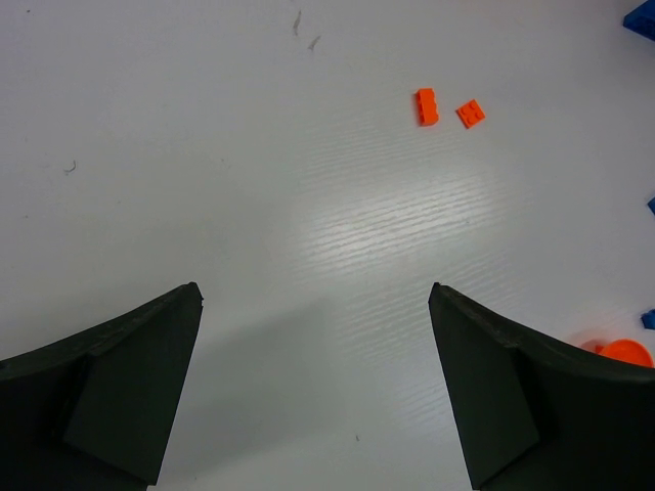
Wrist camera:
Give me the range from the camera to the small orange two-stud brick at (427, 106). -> Approximately 27.4 cm.
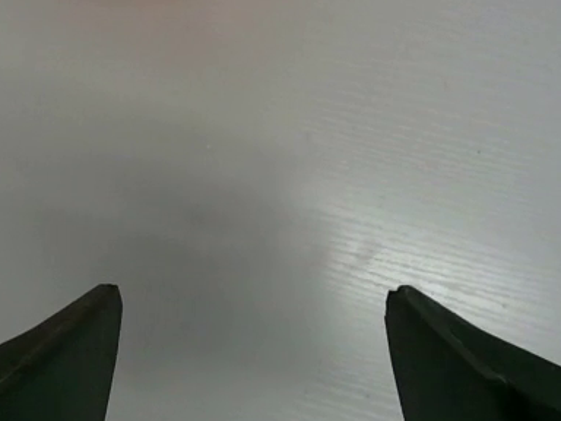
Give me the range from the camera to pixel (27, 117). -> Approximately 28.1 cm.
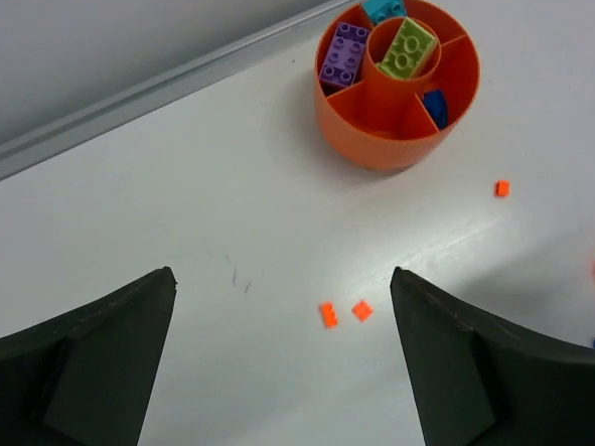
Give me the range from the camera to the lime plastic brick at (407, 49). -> Approximately 34.1 cm.
